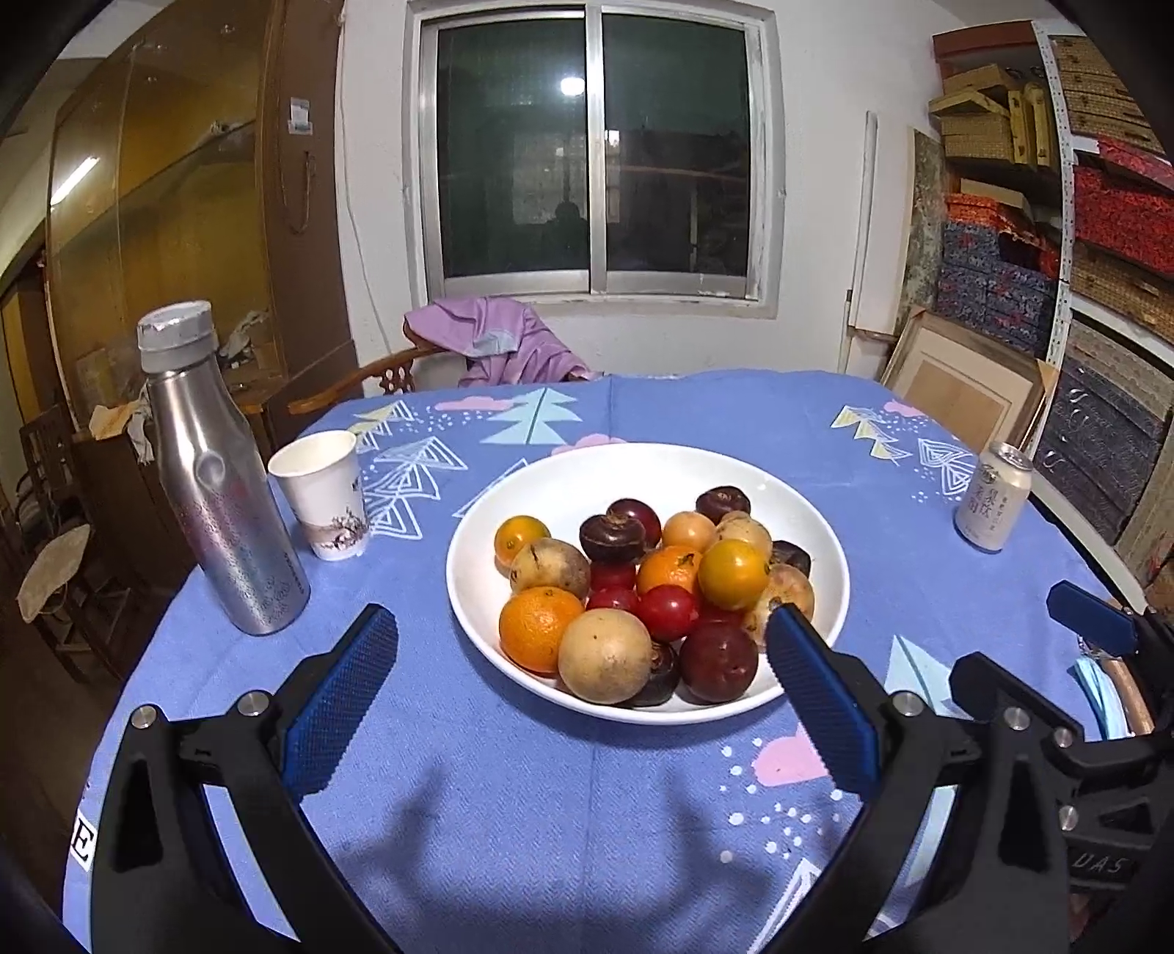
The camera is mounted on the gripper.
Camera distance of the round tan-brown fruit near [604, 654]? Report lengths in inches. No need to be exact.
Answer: It's roughly 7 inches from the lens.
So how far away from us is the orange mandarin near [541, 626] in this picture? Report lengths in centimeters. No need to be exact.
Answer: Roughly 21 centimeters.
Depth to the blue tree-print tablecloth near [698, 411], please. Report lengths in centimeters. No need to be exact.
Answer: Its depth is about 52 centimeters.
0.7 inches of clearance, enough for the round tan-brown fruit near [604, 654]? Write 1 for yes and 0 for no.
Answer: 0
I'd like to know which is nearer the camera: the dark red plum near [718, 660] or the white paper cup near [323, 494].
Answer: The dark red plum is closer.
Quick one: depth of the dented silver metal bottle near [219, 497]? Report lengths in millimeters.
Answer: Maybe 198 millimeters.
